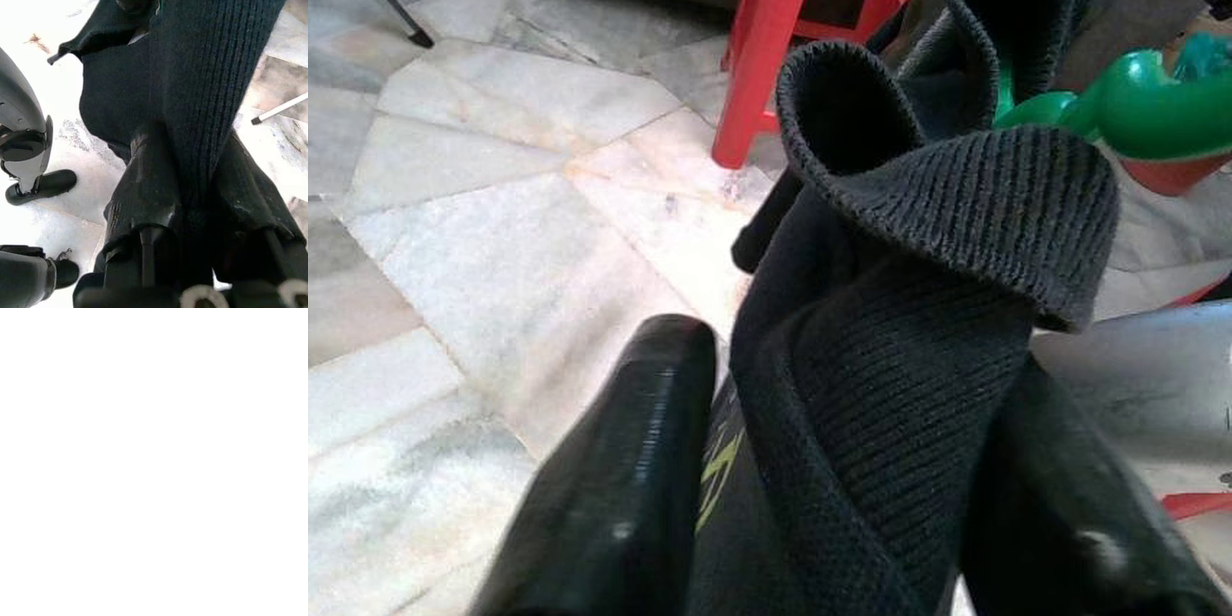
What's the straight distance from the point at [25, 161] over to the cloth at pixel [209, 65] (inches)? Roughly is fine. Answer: 18 in
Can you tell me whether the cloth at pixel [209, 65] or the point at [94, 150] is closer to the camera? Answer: the cloth at pixel [209, 65]
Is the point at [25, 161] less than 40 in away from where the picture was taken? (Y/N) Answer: Y
